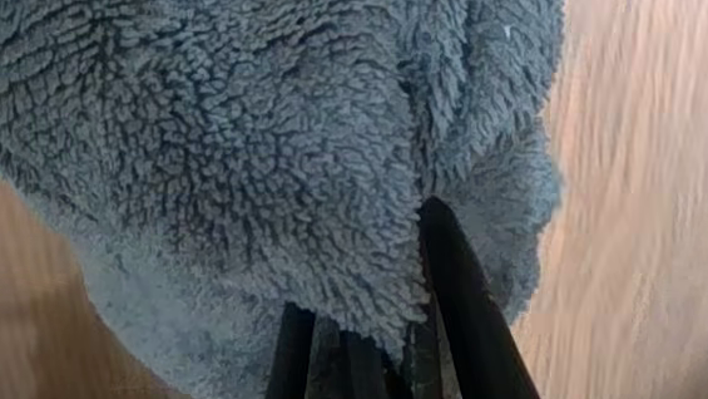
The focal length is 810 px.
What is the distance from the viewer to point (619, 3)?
0.41m

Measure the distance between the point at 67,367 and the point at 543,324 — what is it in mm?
291

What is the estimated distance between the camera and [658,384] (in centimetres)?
53.7

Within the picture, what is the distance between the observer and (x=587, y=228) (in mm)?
472

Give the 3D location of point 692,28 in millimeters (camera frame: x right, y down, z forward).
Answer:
(171, -88, 424)

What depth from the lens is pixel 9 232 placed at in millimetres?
421

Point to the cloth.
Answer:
(247, 42)

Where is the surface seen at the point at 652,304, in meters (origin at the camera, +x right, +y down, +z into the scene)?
(0.183, 0.064, 0.504)

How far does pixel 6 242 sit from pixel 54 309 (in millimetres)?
48

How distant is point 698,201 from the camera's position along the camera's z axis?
474mm

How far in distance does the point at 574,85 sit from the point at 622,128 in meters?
0.04

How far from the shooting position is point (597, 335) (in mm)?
511

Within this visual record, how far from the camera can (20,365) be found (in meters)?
0.46

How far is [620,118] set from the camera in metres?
0.44
